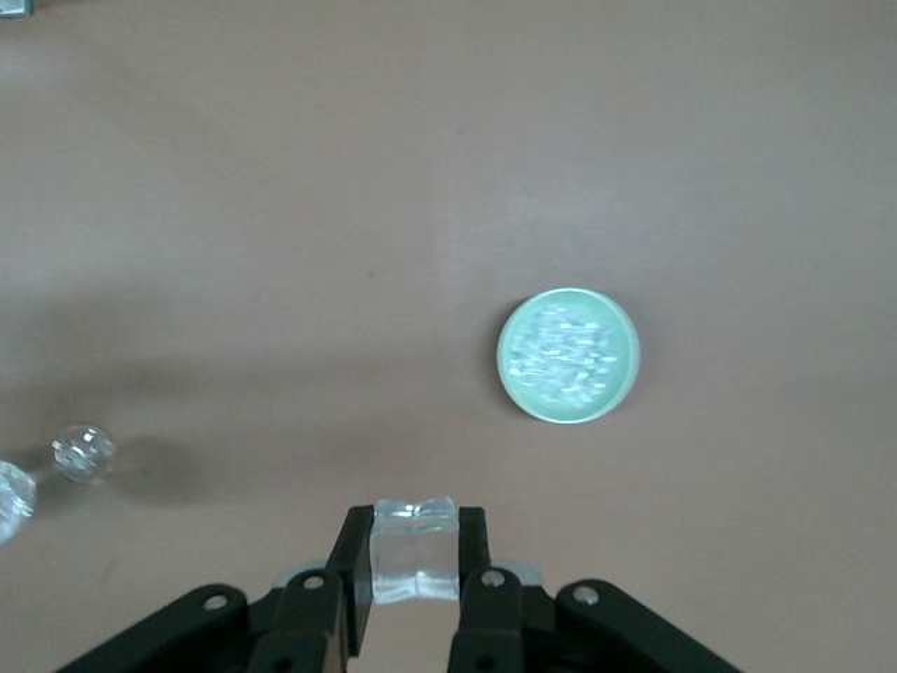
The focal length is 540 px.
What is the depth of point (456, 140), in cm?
56.6
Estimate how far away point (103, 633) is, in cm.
62.4
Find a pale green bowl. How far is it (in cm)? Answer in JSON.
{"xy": [562, 318], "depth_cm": 56.0}
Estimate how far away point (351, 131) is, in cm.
56.6
